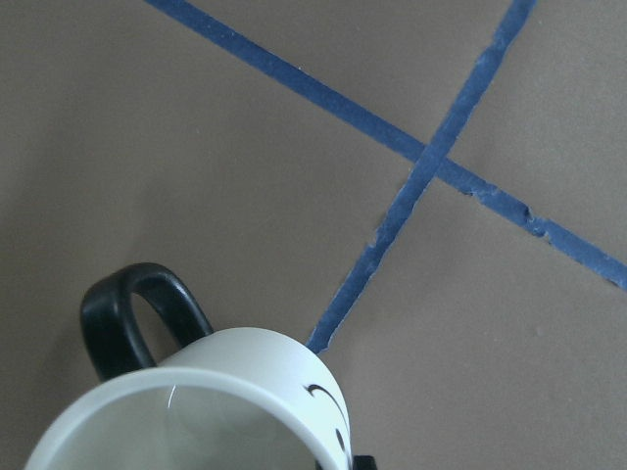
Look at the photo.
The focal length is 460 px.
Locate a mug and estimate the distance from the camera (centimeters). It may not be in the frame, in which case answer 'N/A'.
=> x=245, y=392, 12.0 centimetres
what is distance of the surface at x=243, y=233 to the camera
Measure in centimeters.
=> The z-distance from the camera to the surface at x=243, y=233 is 20.5 centimetres.
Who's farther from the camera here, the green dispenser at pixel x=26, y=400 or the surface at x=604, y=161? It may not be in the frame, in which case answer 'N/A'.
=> N/A
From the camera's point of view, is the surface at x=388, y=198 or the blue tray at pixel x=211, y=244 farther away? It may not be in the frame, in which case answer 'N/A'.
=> N/A
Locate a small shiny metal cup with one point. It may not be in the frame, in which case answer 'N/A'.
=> N/A
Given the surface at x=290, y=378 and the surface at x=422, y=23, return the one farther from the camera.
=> Between the surface at x=290, y=378 and the surface at x=422, y=23, the more distant from the lens is the surface at x=422, y=23.
